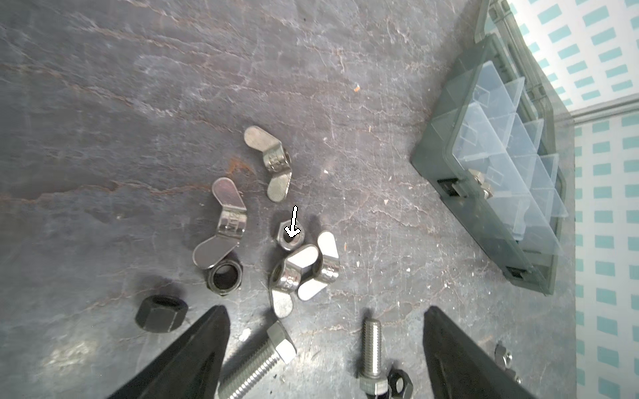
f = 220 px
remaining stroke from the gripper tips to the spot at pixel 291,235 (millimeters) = 84
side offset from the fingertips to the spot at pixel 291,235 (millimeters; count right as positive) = -24
